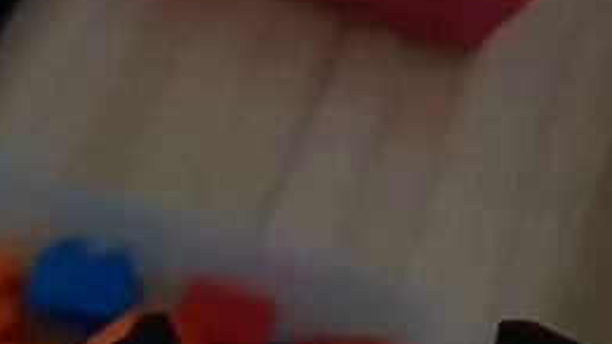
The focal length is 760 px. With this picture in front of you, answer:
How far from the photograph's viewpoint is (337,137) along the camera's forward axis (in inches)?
12.09

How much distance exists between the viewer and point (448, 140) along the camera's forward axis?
0.311 metres

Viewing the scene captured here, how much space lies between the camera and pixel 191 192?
0.964 feet

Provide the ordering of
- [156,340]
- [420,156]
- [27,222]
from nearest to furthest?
[156,340]
[27,222]
[420,156]

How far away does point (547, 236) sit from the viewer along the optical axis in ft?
0.984

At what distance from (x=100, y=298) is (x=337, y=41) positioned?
0.147m

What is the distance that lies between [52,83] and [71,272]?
0.093 metres

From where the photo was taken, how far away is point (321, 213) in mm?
295

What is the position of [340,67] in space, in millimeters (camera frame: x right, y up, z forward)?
(14, 43, 318)

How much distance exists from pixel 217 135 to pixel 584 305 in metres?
0.156

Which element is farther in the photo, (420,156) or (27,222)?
(420,156)

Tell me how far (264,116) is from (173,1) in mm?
65

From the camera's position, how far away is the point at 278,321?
27.8 cm

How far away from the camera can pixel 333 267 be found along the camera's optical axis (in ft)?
0.944

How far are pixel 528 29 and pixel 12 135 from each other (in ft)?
0.712

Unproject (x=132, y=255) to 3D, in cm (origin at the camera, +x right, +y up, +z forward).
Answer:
(-5.8, -2.8, 25.3)

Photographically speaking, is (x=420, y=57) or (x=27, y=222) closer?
(x=27, y=222)

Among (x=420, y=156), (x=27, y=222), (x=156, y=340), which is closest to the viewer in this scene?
(x=156, y=340)

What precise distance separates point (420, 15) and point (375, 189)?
7.1 centimetres

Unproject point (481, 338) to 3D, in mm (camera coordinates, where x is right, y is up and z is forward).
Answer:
(65, -62, 284)

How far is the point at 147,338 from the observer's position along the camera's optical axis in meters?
0.095

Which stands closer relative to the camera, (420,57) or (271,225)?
(271,225)

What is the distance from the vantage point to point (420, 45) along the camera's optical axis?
1.064 ft
